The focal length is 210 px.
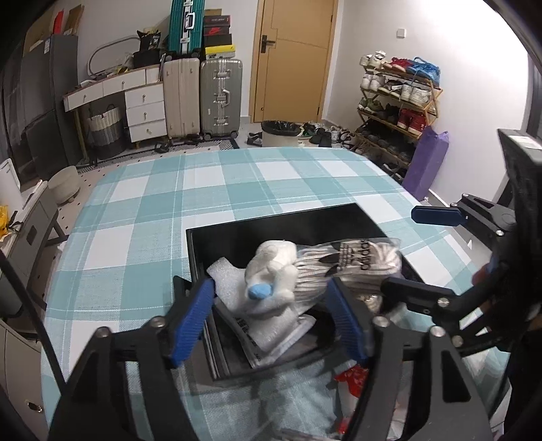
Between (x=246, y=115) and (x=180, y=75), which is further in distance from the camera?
(x=246, y=115)

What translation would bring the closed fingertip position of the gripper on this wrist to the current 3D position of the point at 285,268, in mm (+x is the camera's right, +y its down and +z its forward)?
(10, -7, 6)

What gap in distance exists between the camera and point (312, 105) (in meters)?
2.224

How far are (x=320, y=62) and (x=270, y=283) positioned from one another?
2.641 m

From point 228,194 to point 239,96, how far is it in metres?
1.565

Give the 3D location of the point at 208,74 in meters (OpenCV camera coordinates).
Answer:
(-0.491, -1.198, 1.281)

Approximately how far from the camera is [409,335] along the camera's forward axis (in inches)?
2.41

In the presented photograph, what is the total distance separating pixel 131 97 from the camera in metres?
1.173

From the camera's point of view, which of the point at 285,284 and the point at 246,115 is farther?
the point at 246,115

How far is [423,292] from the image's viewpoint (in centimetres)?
10.2

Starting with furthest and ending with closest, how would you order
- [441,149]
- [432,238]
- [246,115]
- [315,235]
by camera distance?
[246,115] → [441,149] → [432,238] → [315,235]

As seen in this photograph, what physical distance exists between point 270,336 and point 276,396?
0.205 feet

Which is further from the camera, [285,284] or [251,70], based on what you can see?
[251,70]

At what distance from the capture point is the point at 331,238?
0.783 feet

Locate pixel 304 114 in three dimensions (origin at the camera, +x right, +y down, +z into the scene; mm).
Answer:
(423, -1362, 2283)

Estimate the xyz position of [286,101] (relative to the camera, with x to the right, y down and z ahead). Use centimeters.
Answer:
(18.7, -143.0, 210.5)

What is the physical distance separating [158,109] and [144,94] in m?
0.196

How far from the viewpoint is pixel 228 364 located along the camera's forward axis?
148mm

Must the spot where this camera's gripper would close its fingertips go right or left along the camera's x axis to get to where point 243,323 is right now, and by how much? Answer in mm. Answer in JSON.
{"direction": "left", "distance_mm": 20}

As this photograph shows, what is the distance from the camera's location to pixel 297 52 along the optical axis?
1.685m

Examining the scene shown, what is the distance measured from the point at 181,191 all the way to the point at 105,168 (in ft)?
5.183

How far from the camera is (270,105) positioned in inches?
82.30

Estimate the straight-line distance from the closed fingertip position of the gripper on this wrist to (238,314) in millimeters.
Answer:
49

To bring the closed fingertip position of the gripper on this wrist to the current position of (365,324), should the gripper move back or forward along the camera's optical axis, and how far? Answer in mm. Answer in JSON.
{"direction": "back", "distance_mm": 60}

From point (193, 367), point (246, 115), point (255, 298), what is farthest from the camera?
point (246, 115)

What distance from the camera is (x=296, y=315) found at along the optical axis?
152mm

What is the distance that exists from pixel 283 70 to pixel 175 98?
1.239 m
